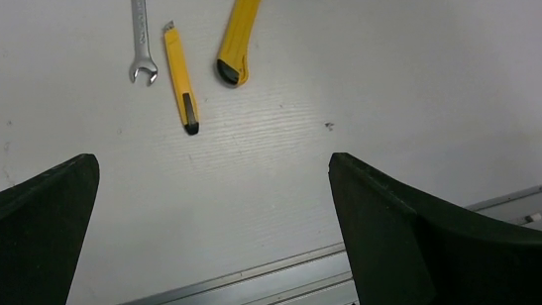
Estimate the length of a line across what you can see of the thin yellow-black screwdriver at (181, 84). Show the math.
True size: about 10.5 cm
Opposite edges: (167, 26), (194, 133)
Apparent size = sqrt((194 - 167)^2 + (133 - 26)^2) = 110 px
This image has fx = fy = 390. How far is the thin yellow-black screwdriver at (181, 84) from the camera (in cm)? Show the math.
Distance = focal length * true size / apparent size = 390 * 10.5 / 110 = 37.2 cm
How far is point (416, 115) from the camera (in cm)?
41.7
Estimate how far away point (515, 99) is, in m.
0.45
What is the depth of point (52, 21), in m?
0.35
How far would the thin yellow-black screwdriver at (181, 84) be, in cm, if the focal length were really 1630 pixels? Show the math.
Distance = focal length * true size / apparent size = 1630 * 10.5 / 110 = 155.6 cm
